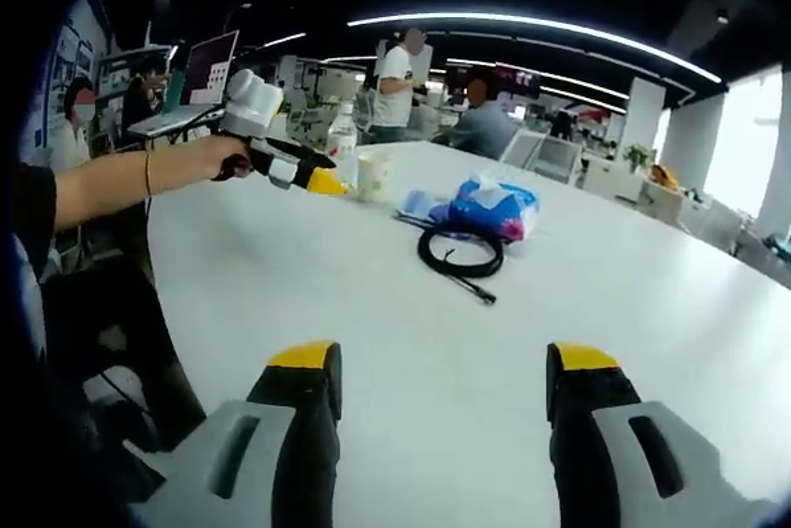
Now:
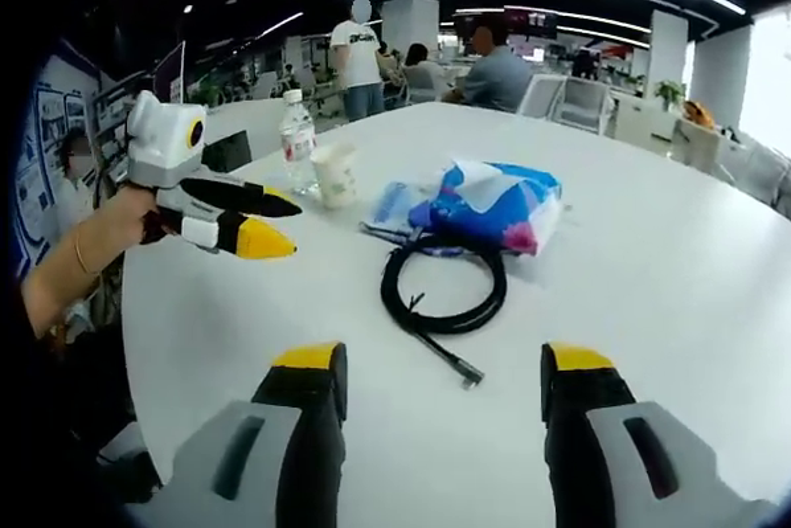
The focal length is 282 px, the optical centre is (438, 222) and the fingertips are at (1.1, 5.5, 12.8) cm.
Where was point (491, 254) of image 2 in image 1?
[492, 239]
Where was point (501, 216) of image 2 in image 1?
[501, 213]
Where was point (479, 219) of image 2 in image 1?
[486, 213]
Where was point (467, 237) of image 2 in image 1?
[475, 226]
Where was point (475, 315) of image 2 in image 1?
[485, 267]
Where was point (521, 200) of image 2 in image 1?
[515, 204]
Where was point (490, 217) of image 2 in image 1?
[493, 213]
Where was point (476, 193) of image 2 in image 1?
[485, 197]
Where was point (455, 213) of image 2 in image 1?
[469, 209]
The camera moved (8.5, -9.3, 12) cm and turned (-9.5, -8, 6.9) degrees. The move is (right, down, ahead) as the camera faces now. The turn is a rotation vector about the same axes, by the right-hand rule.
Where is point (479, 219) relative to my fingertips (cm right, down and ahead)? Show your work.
Match in image 1: (486, 213)
Lens distortion: small
Corrected for the turn = (486, 213) rotated by (9.5, 8, -6.9) degrees = (525, 156)
Disparity in y = 156 − 219 = -63 px
Pixels from centre = 156 − 222 = -66 px
Depth = (focal length × move down − pixels from centre × move ahead) ÷ disparity = (282 × (-9.3) − (-66) × 12) ÷ (-63) = (-2622.6 − (-792)) ÷ (-63) = -1830.6 ÷ (-63) = 29.1 cm
Right of the camera = (x − centre x) × depth ÷ focal length = (479 − 438) × 29.1 ÷ 282 = 4.2 cm
Down from the camera = (y − centre y) × depth ÷ focal length = (219 − 222) × 29.1 ÷ 282 = -0.3 cm
Offset = (right, down, depth) − fingertips = (4.2, -0.3, 29.1) − (1.1, 5.5, 12.8) = (3.1, -5.8, 16.3) cm
If I closed now, would that point be between the fingertips? no
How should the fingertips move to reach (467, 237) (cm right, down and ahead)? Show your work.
Match in image 1: (475, 226)
Lens distortion: small
Corrected for the turn = (475, 226) rotated by (9.5, 8, -6.9) degrees = (514, 171)
Disparity in y = 171 − 237 = -66 px
Pixels from centre = 171 − 222 = -51 px
Depth = (focal length × move down − pixels from centre × move ahead) ÷ disparity = (282 × (-9.3) − (-51) × 12) ÷ (-66) = (-2622.6 − (-612)) ÷ (-66) = -2010.6 ÷ (-66) = 30.5 cm
Right of the camera = (x − centre x) × depth ÷ focal length = (467 − 438) × 30.5 ÷ 282 = 3.1 cm
Down from the camera = (y − centre y) × depth ÷ focal length = (237 − 222) × 30.5 ÷ 282 = 1.6 cm
Offset = (right, down, depth) − fingertips = (3.1, 1.6, 30.5) − (1.1, 5.5, 12.8) = (2.0, -3.9, 17.7) cm
If I closed now, would that point be between the fingertips? no
